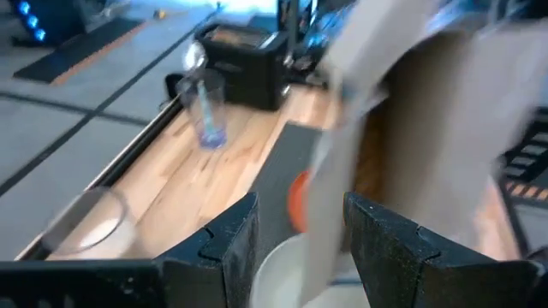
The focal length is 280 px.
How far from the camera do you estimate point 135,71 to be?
96.77 inches

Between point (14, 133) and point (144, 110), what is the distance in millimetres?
833

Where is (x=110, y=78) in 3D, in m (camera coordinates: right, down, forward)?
(-1.437, -0.678, 2.369)

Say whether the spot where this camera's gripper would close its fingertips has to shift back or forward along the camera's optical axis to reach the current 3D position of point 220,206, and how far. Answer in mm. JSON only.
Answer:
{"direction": "forward", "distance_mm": 402}

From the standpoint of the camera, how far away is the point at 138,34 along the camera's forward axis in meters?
2.985

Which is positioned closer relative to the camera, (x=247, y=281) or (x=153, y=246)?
(x=247, y=281)

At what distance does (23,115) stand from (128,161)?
7.000 feet

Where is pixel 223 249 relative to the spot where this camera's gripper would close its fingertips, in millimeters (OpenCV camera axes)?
(-22, 2, -47)

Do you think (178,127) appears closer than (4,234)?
Yes

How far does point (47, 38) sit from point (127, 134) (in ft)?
5.801

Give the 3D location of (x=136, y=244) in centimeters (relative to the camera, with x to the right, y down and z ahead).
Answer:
(-18.4, 11.5, 36.1)

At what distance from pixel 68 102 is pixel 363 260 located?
2.653m

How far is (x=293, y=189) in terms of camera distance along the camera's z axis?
51.6cm

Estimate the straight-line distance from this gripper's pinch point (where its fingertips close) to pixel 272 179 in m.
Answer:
0.449

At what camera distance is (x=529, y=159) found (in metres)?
0.736

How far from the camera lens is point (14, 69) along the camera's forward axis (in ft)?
8.003

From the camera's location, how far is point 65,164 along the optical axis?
1.674m

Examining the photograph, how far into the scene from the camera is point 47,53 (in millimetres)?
2661

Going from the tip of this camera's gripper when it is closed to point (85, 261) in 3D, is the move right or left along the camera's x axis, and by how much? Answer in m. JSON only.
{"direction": "left", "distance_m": 0.035}

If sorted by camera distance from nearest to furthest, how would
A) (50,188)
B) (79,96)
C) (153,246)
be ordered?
1. (153,246)
2. (50,188)
3. (79,96)

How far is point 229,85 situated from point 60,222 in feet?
1.527

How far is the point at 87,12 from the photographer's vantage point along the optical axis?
3088 mm

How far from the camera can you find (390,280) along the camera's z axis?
7.1cm

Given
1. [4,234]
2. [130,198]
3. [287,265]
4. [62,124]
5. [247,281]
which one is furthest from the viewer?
[62,124]

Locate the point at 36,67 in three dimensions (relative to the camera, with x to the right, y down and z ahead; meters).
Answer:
(-2.173, -0.812, 2.481)

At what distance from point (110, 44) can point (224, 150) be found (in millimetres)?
2955
